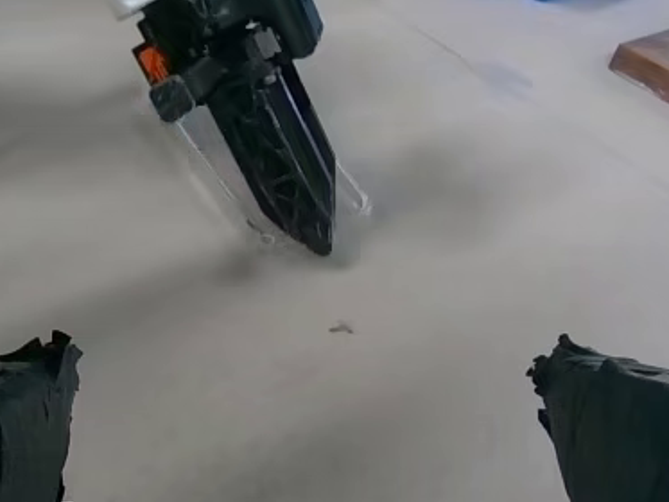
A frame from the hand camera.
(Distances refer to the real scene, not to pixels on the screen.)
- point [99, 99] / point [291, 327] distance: 15.8 cm
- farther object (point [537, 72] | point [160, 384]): point [537, 72]
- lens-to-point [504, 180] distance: 33.5 cm
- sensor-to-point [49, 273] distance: 23.8 cm
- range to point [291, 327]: 23.9 cm
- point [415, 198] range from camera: 30.7 cm
